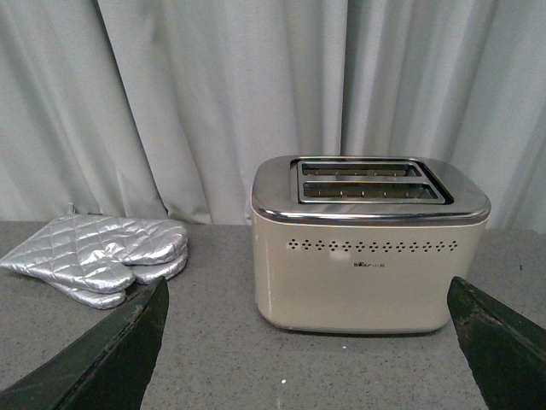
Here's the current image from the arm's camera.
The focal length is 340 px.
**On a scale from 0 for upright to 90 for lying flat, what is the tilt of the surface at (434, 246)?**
1°

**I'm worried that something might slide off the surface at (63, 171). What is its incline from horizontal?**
83°

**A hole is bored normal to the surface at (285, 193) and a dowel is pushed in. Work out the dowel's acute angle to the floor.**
88°

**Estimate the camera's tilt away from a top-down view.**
60°

